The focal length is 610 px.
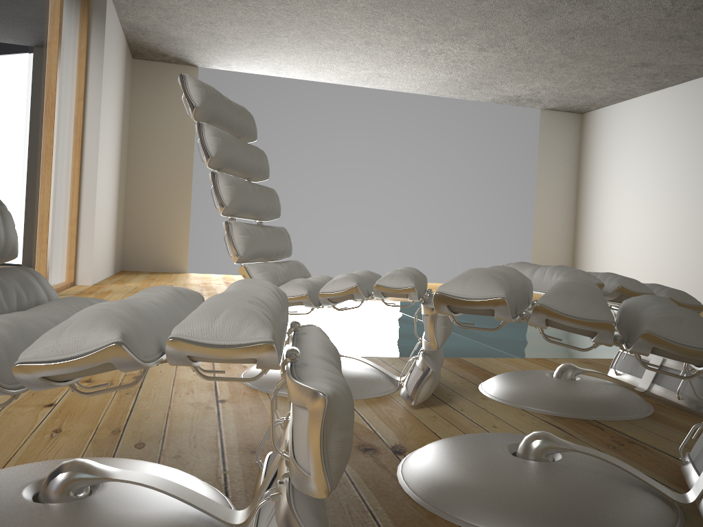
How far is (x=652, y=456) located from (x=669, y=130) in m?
6.44

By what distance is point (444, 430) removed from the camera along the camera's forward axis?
1.58 m

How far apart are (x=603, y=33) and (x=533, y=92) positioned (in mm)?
2131

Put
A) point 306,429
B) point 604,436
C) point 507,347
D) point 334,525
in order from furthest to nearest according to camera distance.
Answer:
point 507,347 → point 604,436 → point 334,525 → point 306,429

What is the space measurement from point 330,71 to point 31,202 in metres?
4.23

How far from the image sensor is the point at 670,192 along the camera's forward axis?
6.85m

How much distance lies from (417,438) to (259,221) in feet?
3.52

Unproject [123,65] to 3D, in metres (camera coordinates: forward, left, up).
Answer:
(6.28, 2.35, 1.85)

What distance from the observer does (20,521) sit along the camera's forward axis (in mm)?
841

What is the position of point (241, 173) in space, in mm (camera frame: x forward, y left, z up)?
(2163, 392, 256)

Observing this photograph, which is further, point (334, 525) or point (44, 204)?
point (44, 204)

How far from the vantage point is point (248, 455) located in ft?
4.32

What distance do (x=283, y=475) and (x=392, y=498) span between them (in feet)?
1.27

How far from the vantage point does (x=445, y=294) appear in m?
1.03

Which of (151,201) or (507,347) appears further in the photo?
(151,201)

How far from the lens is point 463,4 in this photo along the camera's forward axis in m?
4.93

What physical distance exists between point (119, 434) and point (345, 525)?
2.14 feet

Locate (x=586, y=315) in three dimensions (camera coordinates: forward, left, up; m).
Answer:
(0.95, -0.37, -0.11)

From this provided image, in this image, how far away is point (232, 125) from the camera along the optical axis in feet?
7.07

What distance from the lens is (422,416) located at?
5.57 ft

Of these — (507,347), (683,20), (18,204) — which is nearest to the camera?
(507,347)

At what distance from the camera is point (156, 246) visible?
712cm

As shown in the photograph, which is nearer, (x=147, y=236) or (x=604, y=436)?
(x=604, y=436)
